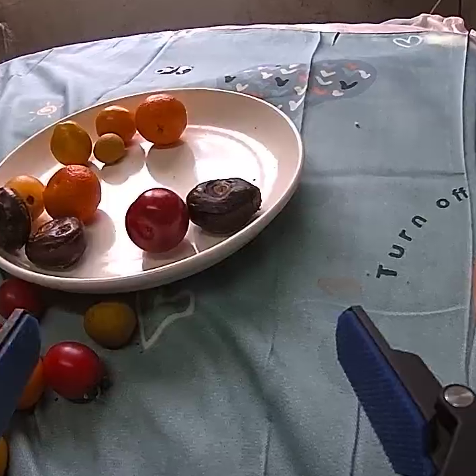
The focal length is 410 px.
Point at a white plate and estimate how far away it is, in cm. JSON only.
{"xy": [235, 134], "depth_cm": 35.8}
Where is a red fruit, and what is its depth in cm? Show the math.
Location: (157, 219)
Edges: (137, 244), (178, 196)
Size in the image = sqrt((178 - 137)^2 + (244 - 196)^2) = 63 px
Real size ≈ 3.8 cm
Distance = focal length * real size / size in the image = 410 * 3.8 / 63 = 24.7 cm
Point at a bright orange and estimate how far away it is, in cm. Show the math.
Location: (116, 119)
Edges: (96, 116), (136, 128)
Size in the image = sqrt((136 - 96)^2 + (128 - 116)^2) = 42 px
Real size ≈ 3.9 cm
Distance = focal length * real size / size in the image = 410 * 3.9 / 42 = 38.1 cm
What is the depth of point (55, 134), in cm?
34.8
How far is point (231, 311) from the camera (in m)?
0.218
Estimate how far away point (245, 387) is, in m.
0.182
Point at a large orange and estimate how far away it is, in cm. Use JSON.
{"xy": [71, 192], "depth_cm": 28.0}
